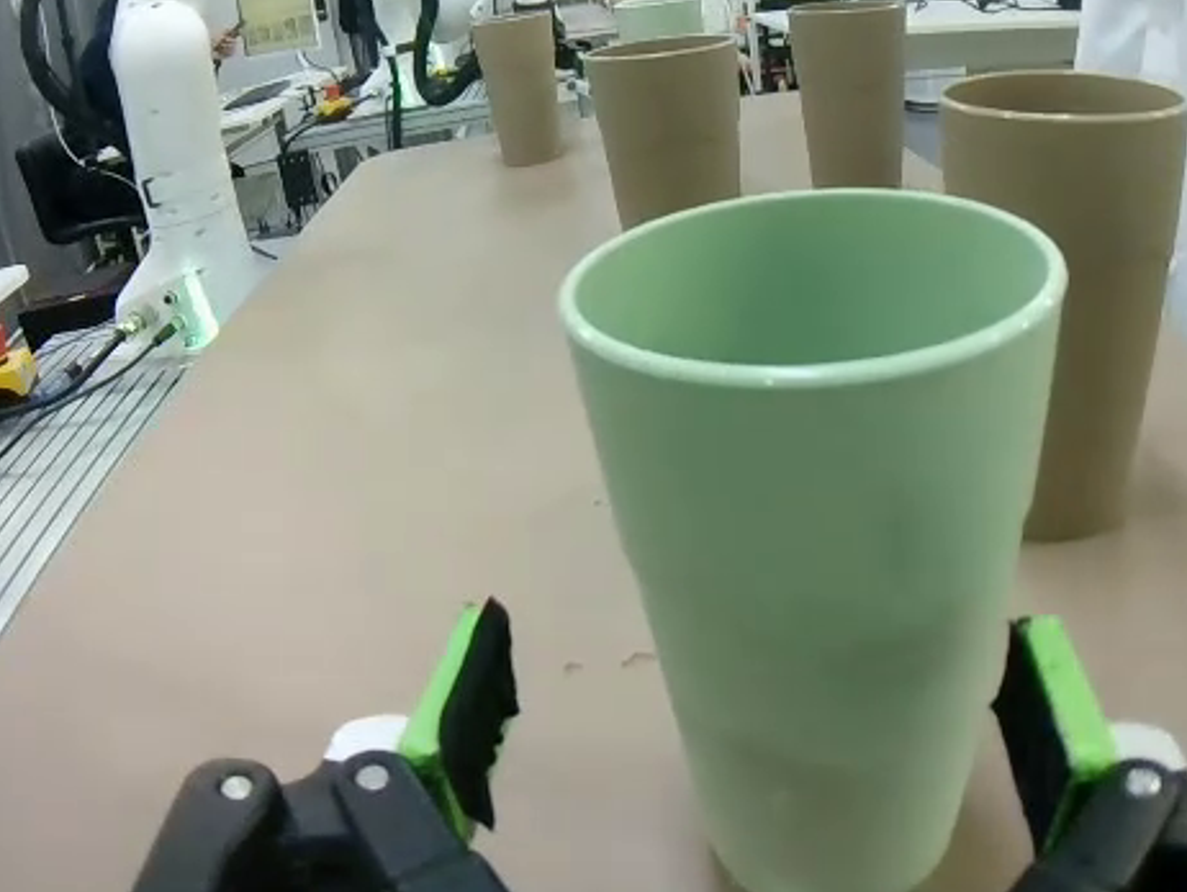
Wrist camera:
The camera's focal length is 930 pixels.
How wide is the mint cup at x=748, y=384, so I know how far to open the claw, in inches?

2.8 in

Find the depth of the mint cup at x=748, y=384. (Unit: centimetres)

12.5 cm

